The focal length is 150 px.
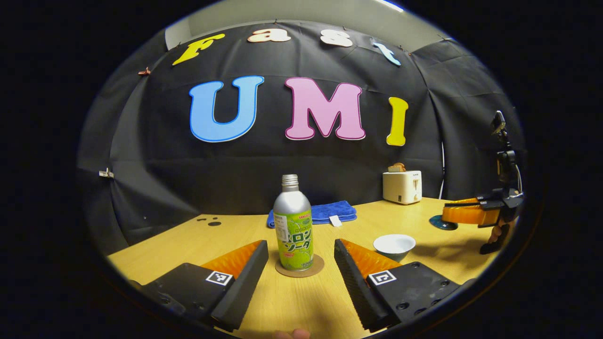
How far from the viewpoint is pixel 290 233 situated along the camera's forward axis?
21.1cm

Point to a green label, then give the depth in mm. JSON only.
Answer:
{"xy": [293, 230], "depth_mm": 211}

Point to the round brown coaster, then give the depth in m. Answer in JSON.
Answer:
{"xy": [299, 271], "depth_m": 0.211}

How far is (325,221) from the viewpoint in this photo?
454 mm

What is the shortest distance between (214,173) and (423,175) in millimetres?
936

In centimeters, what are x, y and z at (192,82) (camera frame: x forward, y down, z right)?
(39.5, -41.9, -44.6)

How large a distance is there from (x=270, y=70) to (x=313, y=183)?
0.53 meters

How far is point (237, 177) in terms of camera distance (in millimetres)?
490

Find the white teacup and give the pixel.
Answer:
(395, 245)

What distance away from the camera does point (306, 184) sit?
53.9 cm

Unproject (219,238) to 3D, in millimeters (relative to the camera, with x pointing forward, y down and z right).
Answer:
(345, 215, -231)

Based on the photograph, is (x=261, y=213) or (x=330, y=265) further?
(x=261, y=213)

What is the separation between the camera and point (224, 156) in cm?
47.1

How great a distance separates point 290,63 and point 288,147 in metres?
0.40

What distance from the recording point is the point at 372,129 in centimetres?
56.6

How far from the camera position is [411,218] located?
0.37 meters

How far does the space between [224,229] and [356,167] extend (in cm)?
54.6

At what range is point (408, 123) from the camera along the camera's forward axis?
0.59 meters

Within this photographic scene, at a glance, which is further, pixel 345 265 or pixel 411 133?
pixel 411 133

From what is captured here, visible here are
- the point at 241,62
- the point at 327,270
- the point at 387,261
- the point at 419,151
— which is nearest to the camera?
the point at 387,261
